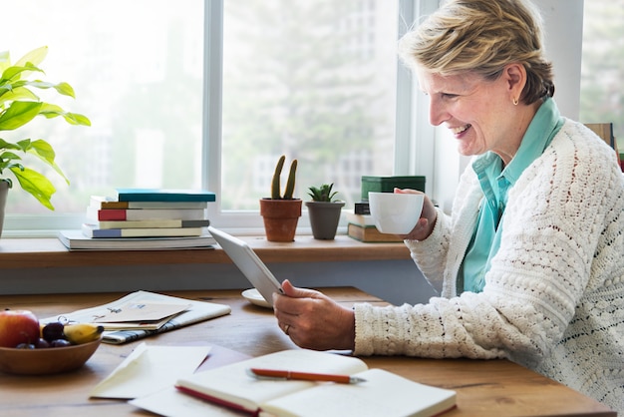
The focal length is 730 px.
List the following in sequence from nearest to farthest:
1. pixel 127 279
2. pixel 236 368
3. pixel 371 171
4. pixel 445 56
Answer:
pixel 236 368 < pixel 445 56 < pixel 127 279 < pixel 371 171

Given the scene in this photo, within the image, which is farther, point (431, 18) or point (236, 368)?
point (431, 18)

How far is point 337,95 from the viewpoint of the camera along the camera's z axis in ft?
7.76

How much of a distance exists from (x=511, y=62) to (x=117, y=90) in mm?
1185

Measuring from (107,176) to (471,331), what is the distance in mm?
1299

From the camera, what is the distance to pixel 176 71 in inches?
87.0

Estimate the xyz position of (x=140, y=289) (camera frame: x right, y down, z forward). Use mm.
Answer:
(-488, 231, 2070)

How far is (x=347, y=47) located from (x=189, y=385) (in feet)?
5.08

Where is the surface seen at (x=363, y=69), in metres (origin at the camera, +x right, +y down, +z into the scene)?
(0.17, -0.46, 2.40)

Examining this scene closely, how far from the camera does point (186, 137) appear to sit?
2232mm

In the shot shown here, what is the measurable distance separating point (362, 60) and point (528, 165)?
3.27 ft

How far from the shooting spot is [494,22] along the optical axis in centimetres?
153

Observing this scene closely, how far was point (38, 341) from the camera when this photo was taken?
3.87 feet

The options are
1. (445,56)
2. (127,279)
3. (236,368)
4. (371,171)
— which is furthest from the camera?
(371,171)

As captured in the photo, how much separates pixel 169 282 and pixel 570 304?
1.19 m

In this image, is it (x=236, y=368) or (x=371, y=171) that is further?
(x=371, y=171)

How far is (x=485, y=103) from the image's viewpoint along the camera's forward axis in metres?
1.55

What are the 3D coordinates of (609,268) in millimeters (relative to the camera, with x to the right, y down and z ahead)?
(557, 113, 1365)

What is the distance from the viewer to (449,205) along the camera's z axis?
2.33 metres

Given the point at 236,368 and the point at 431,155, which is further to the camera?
the point at 431,155

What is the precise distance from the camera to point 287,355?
47.5 inches

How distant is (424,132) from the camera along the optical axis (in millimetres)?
2428

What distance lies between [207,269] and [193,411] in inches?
44.5
